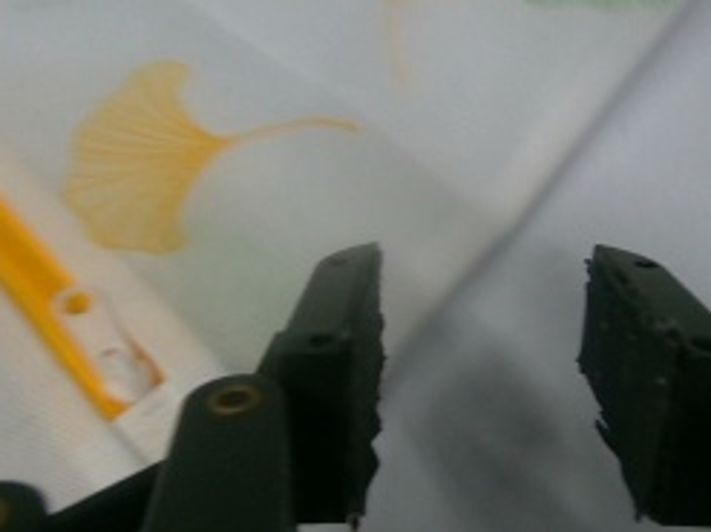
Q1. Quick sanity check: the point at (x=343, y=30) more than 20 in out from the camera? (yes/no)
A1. no

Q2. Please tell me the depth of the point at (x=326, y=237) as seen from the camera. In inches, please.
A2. 5.8 in

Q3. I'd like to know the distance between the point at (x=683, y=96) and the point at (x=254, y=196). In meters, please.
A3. 0.112 m

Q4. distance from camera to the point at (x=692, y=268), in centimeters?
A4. 13.6 cm

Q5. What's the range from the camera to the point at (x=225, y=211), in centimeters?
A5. 15.1 cm

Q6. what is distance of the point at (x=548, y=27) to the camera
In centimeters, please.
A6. 16.4 cm

